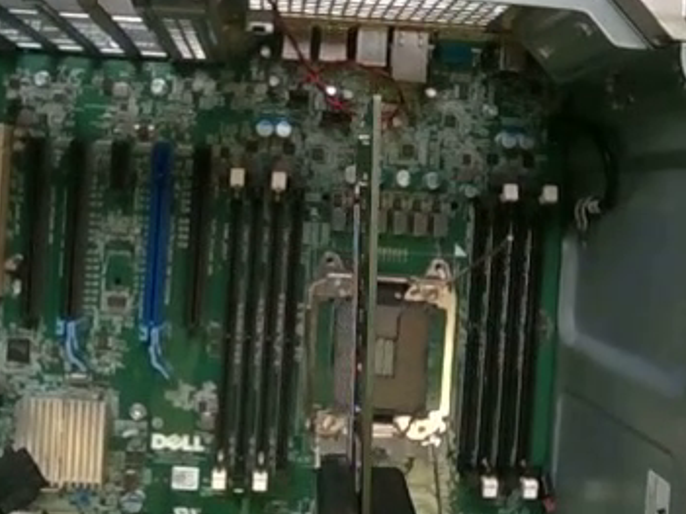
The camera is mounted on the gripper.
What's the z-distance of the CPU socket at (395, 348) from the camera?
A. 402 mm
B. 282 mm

A

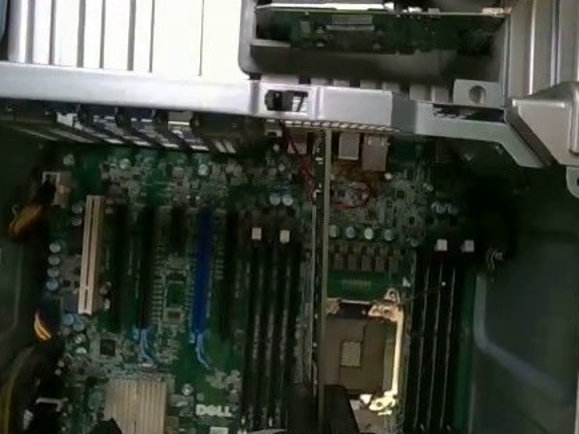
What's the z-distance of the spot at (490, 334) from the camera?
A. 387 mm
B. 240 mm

A

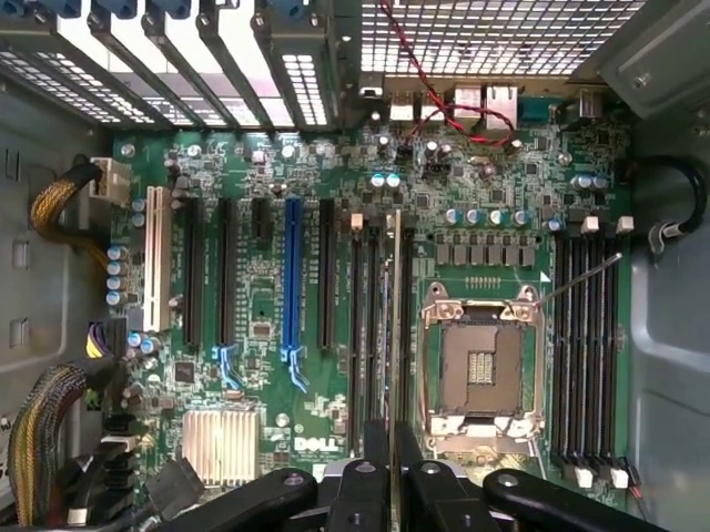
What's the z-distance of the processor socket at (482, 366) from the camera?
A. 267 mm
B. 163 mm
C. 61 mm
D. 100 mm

A

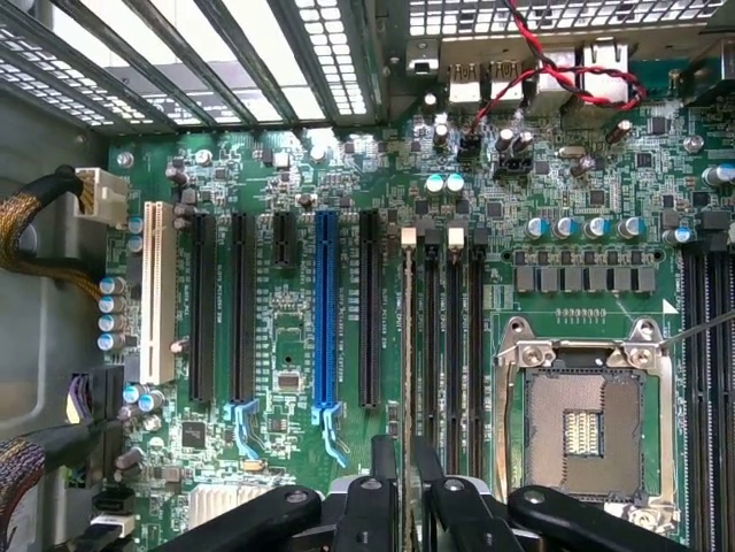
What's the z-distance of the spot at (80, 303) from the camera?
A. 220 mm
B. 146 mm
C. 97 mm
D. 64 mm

A

